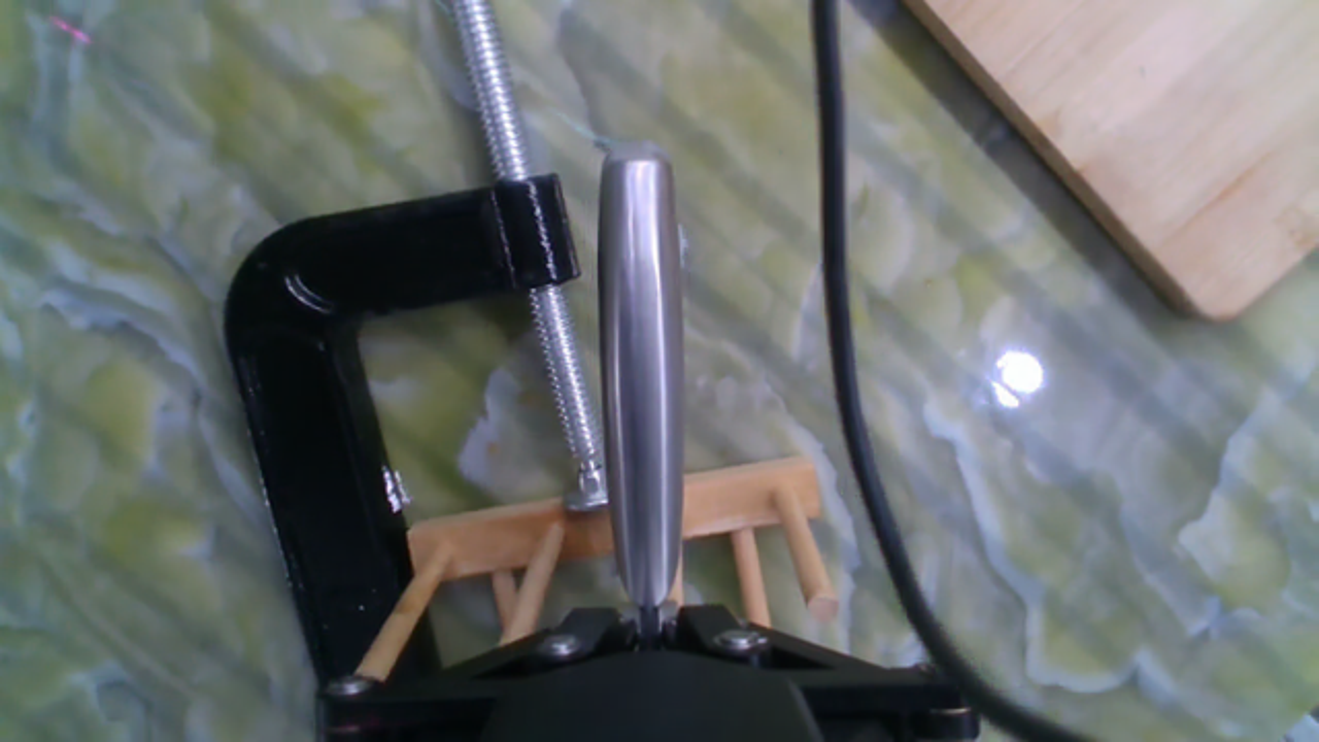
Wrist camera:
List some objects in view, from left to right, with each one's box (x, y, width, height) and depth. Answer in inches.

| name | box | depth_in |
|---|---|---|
| black C-clamp | [225, 175, 354, 509] | 13.1 |
| wooden peg rack | [359, 458, 480, 222] | 13.7 |
| wooden cutting board | [907, 0, 412, 319] | 12.4 |

